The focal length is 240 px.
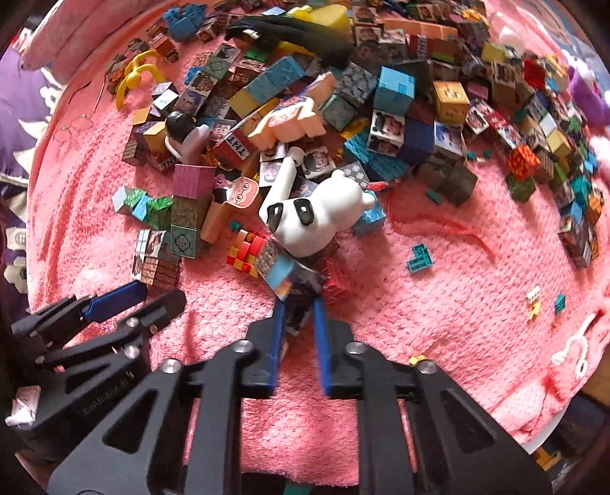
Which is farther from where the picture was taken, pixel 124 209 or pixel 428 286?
pixel 124 209

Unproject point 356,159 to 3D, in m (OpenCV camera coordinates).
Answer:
(0.036, -0.057, 0.145)

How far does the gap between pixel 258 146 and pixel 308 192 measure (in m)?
0.049

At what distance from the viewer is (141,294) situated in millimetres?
153

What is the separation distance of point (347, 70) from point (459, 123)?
0.265ft

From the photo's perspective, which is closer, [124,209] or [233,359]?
[233,359]

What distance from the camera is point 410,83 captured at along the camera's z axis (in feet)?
0.335

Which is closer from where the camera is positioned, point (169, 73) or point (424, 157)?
point (424, 157)

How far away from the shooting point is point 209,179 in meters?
0.142

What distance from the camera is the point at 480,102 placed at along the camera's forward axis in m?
0.133

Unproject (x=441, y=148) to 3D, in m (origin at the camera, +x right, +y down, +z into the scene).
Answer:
(0.085, -0.059, 0.117)

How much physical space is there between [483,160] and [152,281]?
27.5cm

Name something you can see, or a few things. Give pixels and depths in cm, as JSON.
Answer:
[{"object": "small dark photo-printed paper cube", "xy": [297, 318], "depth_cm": 12.8}]

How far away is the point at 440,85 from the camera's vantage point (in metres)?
0.104

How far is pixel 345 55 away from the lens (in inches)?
5.18

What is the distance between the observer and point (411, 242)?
146 mm

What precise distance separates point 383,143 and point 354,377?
0.125 metres

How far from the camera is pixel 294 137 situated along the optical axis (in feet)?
0.444
